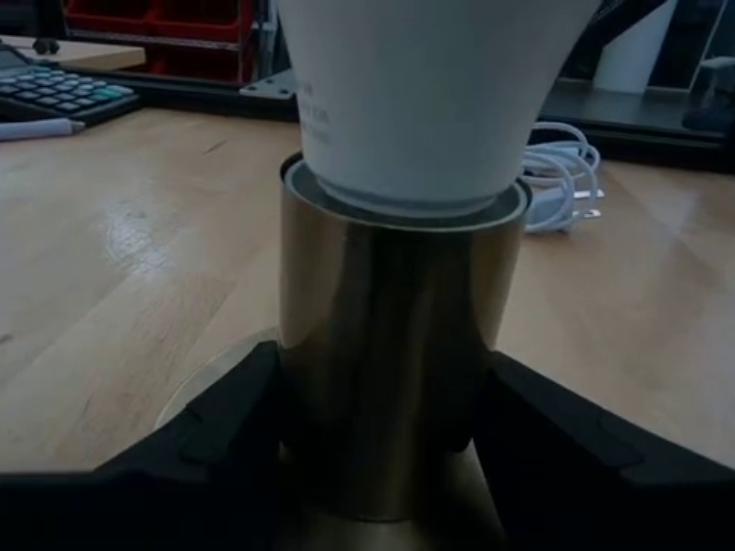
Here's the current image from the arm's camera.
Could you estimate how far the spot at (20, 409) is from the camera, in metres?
0.131 metres.
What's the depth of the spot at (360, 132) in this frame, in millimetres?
60 millimetres.
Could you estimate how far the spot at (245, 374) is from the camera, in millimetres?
86 millimetres.
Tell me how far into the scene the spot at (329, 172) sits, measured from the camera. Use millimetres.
66 millimetres.
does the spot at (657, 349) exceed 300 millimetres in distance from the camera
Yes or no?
No.
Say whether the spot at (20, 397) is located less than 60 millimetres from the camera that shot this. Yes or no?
No.
